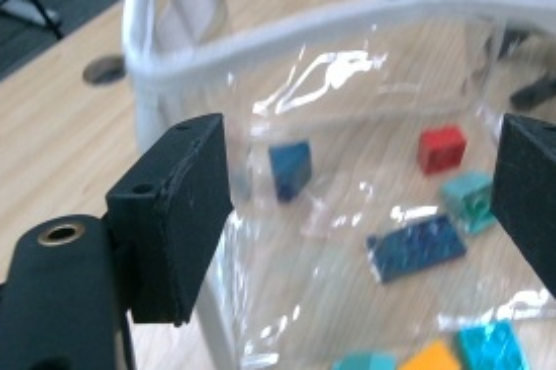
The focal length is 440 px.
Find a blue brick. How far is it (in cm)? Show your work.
Position in the image: (292, 168)
Edge pixels: (290, 144), (290, 201)
Apparent size = 201 - 144 = 57 px
Real size ≈ 4.3 cm
Depth = focal length · real size / apparent size = 440 · 4.3 / 57 = 33.2 cm
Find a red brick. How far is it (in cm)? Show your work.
Position in the image: (441, 148)
Edge pixels: (416, 156), (465, 143)
Apparent size = √((465 - 416)² + (156 - 143)²) = 51 px
Real size ≈ 3.9 cm
Depth = focal length · real size / apparent size = 440 · 3.9 / 51 = 33.6 cm
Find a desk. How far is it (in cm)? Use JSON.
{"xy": [9, 152], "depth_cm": 38.1}
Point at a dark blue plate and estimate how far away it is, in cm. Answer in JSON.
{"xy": [417, 247], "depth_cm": 31.2}
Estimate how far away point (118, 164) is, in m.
0.37
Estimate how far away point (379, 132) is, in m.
0.39
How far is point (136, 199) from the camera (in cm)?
7.3
